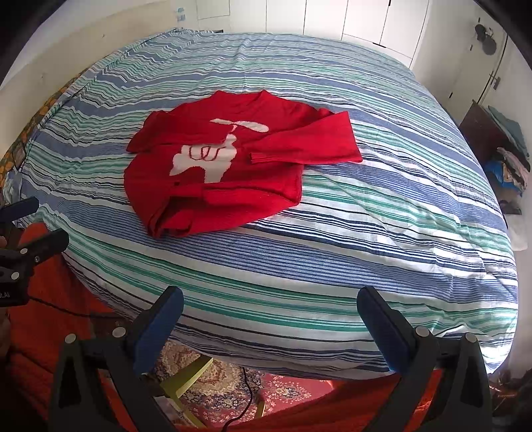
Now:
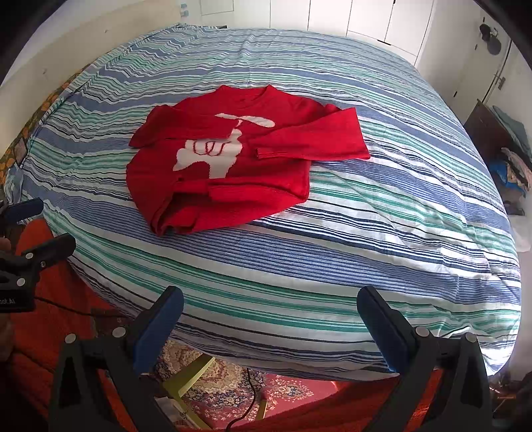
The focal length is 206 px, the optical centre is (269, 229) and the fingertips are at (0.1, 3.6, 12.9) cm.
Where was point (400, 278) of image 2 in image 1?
[392, 278]
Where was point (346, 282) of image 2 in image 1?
[337, 283]
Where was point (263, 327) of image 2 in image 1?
[256, 326]
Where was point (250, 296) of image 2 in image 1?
[244, 297]
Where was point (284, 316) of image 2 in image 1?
[276, 316]
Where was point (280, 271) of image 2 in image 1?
[272, 272]
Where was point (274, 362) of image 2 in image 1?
[268, 361]
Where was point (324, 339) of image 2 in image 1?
[316, 338]
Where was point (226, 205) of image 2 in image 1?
[221, 208]
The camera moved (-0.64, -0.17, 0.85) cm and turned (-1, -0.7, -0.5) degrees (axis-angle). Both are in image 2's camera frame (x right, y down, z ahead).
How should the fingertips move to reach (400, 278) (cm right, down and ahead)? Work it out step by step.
In image 1: (392, 278)
Lens distortion: too large to triangulate
Depth ≈ 24.2 cm
Right of the camera ≈ 18.5 cm
Down from the camera ≈ 6.9 cm
From the fingertips = (right, down, depth) − fingertips = (18.5, 6.9, 24.2) − (0.1, 3.6, 12.9) = (18.4, 3.3, 11.3) cm
Between the fingers? no
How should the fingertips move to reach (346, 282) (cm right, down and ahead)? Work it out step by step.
In image 1: (337, 283)
Lens distortion: small
Corrected for the turn = (337, 283) rotated by (1, 0.7, 0.5) degrees = (339, 280)
Shift in x = 339 − 346 = -7 px, too small to triangulate
Depth ≈ 24.2 cm
Right of the camera ≈ 9.8 cm
Down from the camera ≈ 6.8 cm
From the fingertips = (right, down, depth) − fingertips = (9.8, 6.8, 24.2) − (0.1, 3.6, 12.9) = (9.7, 3.2, 11.3) cm
Between the fingers? no
